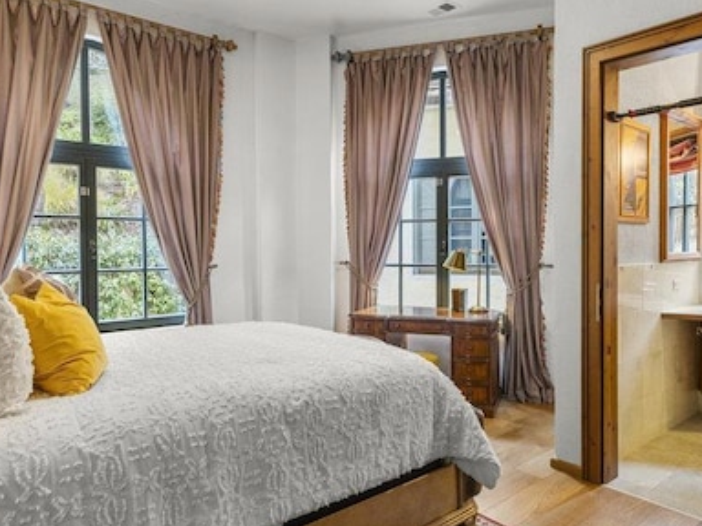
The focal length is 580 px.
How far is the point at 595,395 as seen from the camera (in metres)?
2.80

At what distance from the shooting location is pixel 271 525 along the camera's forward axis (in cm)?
175

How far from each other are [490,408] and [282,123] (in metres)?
2.91

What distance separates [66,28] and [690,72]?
418 cm

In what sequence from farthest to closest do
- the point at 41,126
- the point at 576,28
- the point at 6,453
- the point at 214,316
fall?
the point at 214,316 > the point at 41,126 > the point at 576,28 > the point at 6,453

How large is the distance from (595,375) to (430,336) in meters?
1.89

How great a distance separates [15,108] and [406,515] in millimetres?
3336

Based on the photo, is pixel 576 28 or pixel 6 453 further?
pixel 576 28

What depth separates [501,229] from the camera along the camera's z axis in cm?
437

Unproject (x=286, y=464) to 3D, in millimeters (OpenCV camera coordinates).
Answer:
(-194, 615, 1783)

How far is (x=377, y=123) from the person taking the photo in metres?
4.76

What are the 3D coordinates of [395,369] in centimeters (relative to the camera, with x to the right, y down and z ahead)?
(17, 40, 215)

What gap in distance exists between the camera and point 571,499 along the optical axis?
2667 millimetres

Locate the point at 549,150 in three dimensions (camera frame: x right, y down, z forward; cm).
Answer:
(148, -84, 420)

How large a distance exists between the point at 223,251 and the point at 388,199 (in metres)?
1.41

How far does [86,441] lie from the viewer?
1479mm

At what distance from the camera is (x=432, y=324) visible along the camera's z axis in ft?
13.4

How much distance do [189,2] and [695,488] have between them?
4.47m

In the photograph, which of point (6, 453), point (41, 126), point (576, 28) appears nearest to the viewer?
point (6, 453)

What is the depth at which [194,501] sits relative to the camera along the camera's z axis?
1600 millimetres

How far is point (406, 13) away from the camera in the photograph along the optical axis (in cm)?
450

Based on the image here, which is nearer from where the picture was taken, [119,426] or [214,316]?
[119,426]

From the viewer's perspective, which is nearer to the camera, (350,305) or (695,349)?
(695,349)
